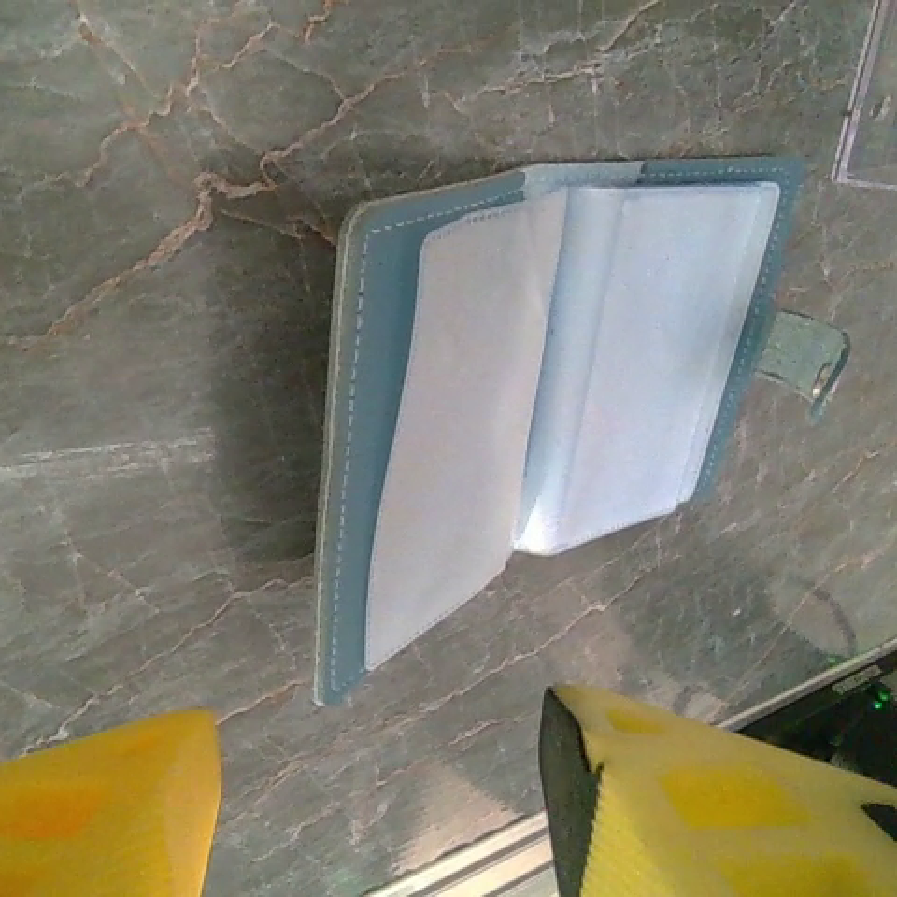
how much to nudge the hand left or right for the card holder near [550, 327]
Options: 39 mm to the left | 39 mm to the right
Answer: 39 mm to the right
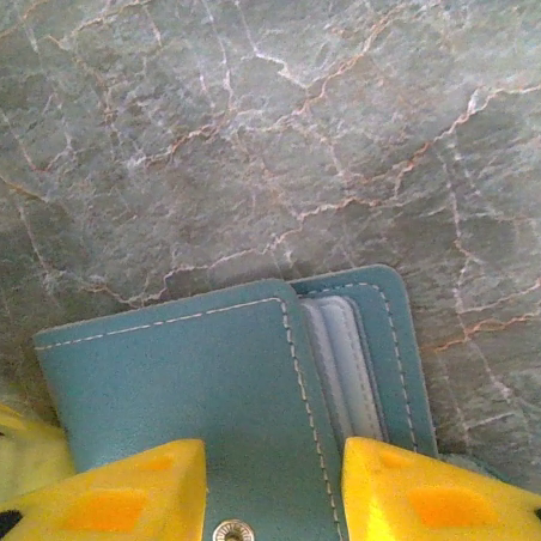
how much to nudge the hand left or right for the round metal stud
Answer: 8 mm to the left
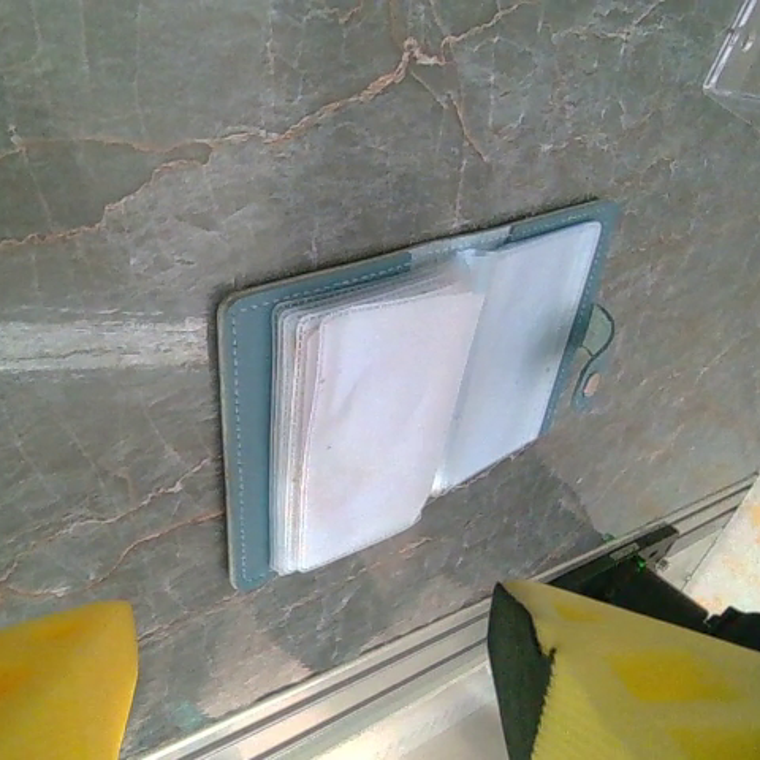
how much to nudge the hand left or right for the card holder near [385, 376]
Options: 20 mm to the left | 20 mm to the right
Answer: 20 mm to the right
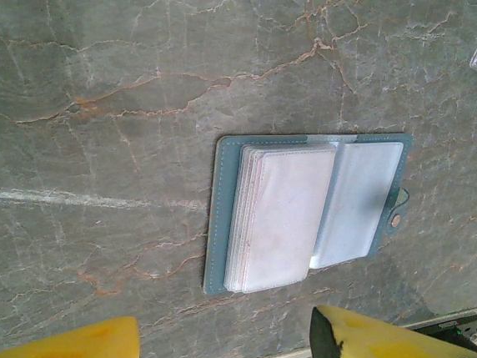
how much to nudge the hand left or right for the card holder near [300, 202]
Options: 46 mm to the left | 46 mm to the right
Answer: 46 mm to the right
